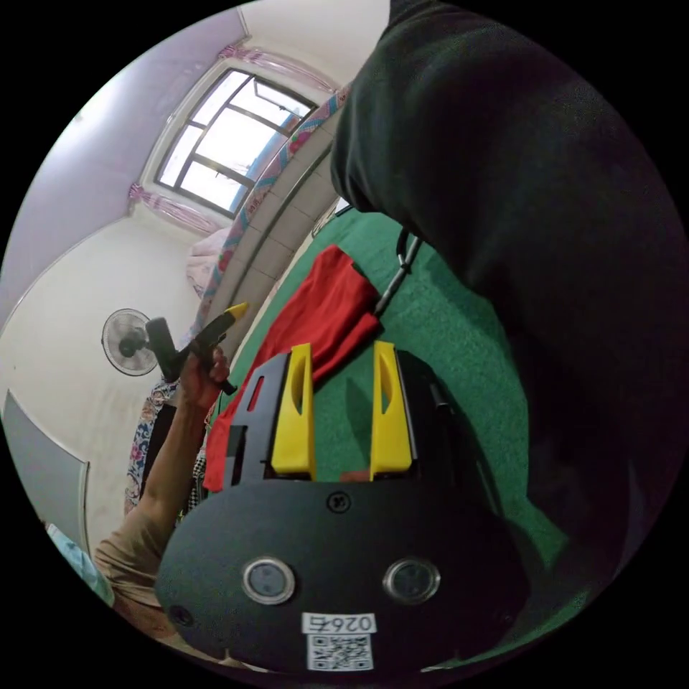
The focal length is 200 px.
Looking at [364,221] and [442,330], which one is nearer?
[442,330]

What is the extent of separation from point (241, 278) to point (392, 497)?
59.87 inches

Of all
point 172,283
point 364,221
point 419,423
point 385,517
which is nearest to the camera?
point 385,517

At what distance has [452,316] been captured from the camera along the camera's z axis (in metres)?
0.150

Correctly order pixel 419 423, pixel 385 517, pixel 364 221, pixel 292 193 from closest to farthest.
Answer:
pixel 385 517, pixel 419 423, pixel 364 221, pixel 292 193

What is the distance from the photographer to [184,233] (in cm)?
233.1

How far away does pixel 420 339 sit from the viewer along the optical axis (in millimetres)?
168

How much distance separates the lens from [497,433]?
3.76 inches

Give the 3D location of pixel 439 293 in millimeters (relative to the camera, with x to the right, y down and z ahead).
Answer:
(84, -51, 167)

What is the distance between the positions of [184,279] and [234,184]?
1.685 metres

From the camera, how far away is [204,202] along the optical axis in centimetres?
228.3

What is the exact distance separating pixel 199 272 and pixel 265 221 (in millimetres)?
1786

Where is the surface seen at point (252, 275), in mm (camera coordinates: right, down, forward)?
(-651, -515, 1263)

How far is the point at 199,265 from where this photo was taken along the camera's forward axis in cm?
206.1

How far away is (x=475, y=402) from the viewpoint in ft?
0.376

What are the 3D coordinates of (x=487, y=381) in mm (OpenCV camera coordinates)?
(93, 21, 113)

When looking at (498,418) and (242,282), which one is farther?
(242,282)

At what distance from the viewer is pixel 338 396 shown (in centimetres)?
22.0

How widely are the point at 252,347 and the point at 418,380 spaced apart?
2.308 feet

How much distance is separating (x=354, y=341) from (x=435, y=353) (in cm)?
9.0

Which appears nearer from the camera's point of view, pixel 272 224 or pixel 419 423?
pixel 419 423

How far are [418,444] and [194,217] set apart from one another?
3873 millimetres

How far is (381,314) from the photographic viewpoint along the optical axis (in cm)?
21.7
